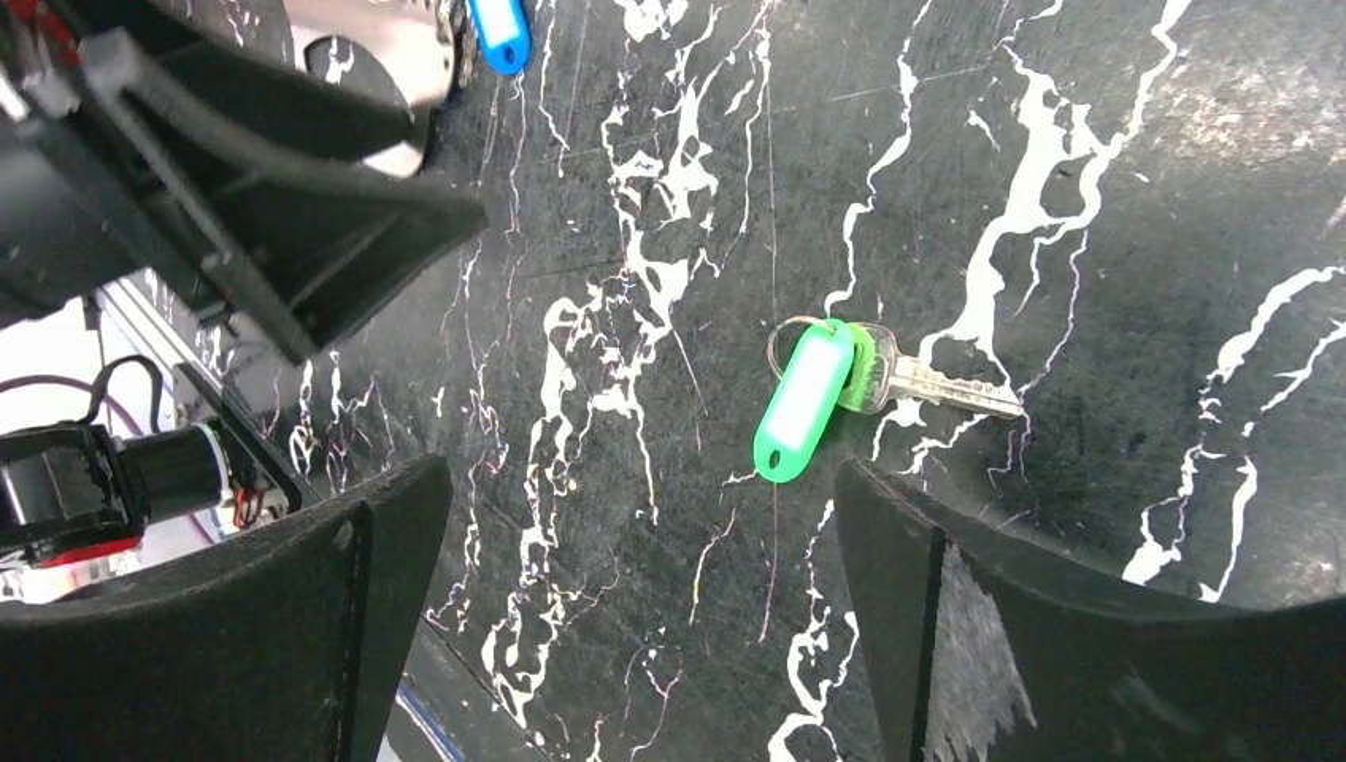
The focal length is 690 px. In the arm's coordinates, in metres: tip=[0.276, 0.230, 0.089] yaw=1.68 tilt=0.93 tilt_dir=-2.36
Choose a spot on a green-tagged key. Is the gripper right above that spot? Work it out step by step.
Green-tagged key: at (815, 373)
Where the gripper would land: (776, 418)
Error right in the image: about 0.008 m
Error up in the image: about 0.013 m
Image right, in the arm's axes = (cos(yaw), sin(yaw)) = (cos(1.68), sin(1.68)) = (-0.109, 0.994)
Image up, in the arm's axes = (-sin(yaw), cos(yaw)) = (-0.994, -0.109)
Move = error right * image right + error up * image up = 0.008 * (-0.109, 0.994) + 0.013 * (-0.994, -0.109) = (-0.014, 0.007) m
Target = tip + move = (0.276, 0.230) + (-0.014, 0.007) = (0.262, 0.237) m
Distance to move = sqrt((-0.014)^2 + 0.007^2) = 0.016 m
Lined up (within 0.02 m)? 0.016 < 0.02, so yes
